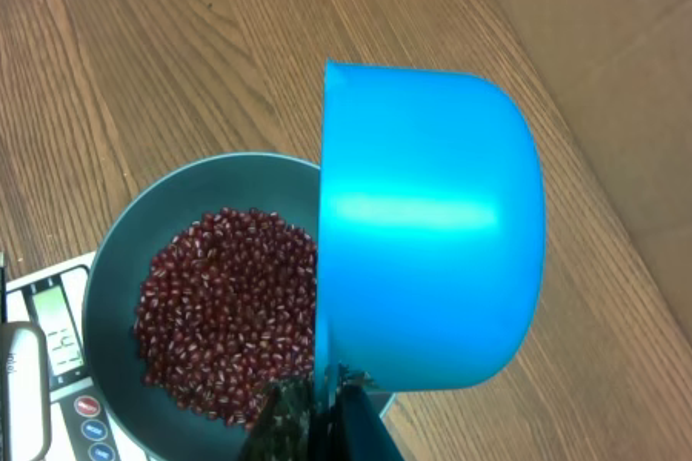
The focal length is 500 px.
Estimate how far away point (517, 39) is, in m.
0.48
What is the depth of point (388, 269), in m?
0.09
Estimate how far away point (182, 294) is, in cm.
29.0
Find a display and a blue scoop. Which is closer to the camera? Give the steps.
Display: at (54, 317), depth ≈ 30.8 cm
Blue scoop: at (431, 344), depth ≈ 9.9 cm
Comparison: 9.9 < 30.8
Answer: blue scoop
